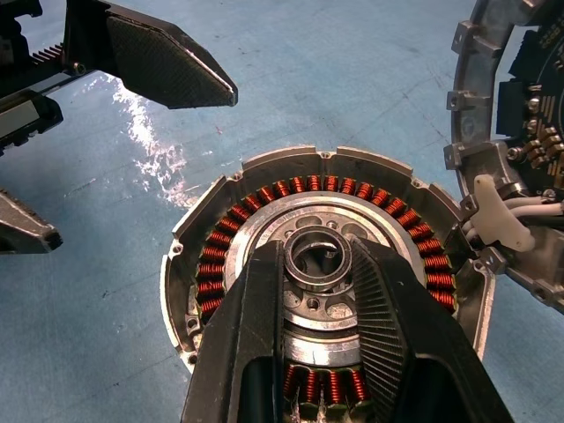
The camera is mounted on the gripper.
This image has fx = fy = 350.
Prompt: How long would a straight line from the surface at (100, 177) to the surface at (359, 111) be?
(a) 15 centimeters
(b) 22 centimeters
Response: (a) 15 centimeters

Prompt: How long would a straight line from the surface at (165, 353) to the surface at (16, 175) be?
(a) 27 centimeters
(b) 14 centimeters
Response: (b) 14 centimeters

Prompt: How long would a straight line from the surface at (43, 303) to the surface at (109, 15) be?
(a) 54 centimeters
(b) 24 centimeters
(c) 5 centimeters
(d) 11 centimeters
Response: (d) 11 centimeters

Prompt: What depth would a depth sensor at the camera report for the surface at (100, 177)?
(a) 60 centimeters
(b) 40 centimeters
(c) 27 centimeters
(d) 18 centimeters
Response: (d) 18 centimeters

Prompt: how much further back is the surface at (359, 111) compared to the surface at (109, 15)
(a) 4 centimeters
(b) 6 centimeters
(c) 13 centimeters
(d) 9 centimeters
Response: (d) 9 centimeters

